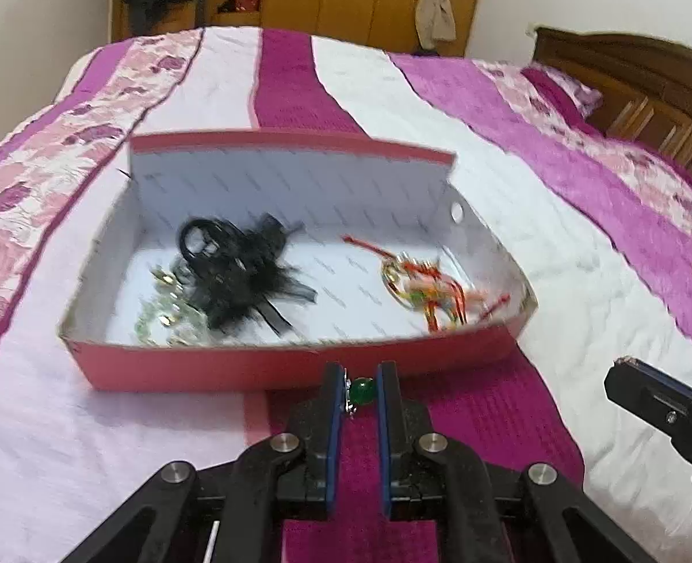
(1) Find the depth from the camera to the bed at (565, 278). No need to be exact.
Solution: In this image, the depth of the bed at (565, 278) is roughly 0.30 m.
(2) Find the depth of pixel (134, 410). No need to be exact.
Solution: In this image, the depth of pixel (134, 410) is roughly 0.16 m.
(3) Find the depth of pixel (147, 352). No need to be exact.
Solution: In this image, the depth of pixel (147, 352) is roughly 0.14 m.
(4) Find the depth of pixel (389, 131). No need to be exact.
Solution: In this image, the depth of pixel (389, 131) is roughly 0.56 m.
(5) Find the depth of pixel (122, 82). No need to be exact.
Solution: In this image, the depth of pixel (122, 82) is roughly 0.72 m.
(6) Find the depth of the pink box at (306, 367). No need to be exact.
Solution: In this image, the depth of the pink box at (306, 367) is roughly 0.17 m.
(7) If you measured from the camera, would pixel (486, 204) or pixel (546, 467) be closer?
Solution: Of pixel (486, 204) and pixel (546, 467), the camera is closer to pixel (546, 467).
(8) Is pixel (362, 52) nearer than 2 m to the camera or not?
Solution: Yes
